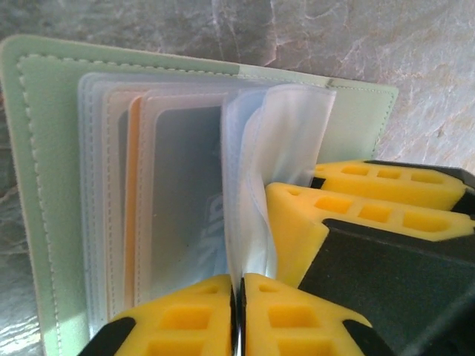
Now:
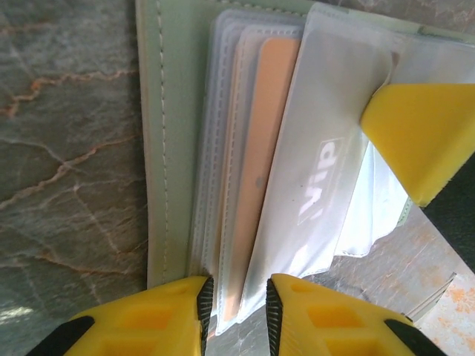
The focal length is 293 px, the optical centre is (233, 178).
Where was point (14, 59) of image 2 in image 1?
out of view
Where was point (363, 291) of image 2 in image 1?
hidden
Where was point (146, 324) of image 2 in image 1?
on the gripper
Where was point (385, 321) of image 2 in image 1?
on the gripper
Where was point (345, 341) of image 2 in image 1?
on the gripper
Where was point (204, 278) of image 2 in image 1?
on the gripper
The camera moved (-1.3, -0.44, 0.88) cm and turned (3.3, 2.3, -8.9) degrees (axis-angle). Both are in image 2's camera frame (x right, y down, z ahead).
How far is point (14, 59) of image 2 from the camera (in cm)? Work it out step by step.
Match in image 1: out of view, so can't triangulate
Estimated depth: about 4.6 cm
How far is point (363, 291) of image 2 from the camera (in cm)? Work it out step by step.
Match in image 1: hidden, so can't triangulate
Estimated depth: about 23.3 cm
